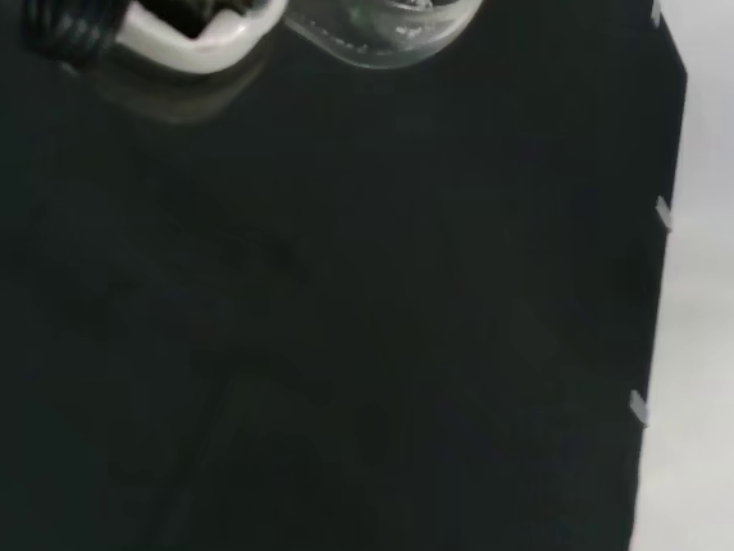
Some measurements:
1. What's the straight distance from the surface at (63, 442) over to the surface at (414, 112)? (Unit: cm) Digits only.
32.7
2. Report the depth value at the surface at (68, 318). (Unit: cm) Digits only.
32.3
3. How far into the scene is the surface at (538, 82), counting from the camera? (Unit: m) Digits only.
0.699
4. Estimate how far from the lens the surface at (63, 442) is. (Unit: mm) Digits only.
316
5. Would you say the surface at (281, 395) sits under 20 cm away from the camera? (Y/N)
N
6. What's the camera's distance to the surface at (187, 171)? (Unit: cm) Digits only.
38.0
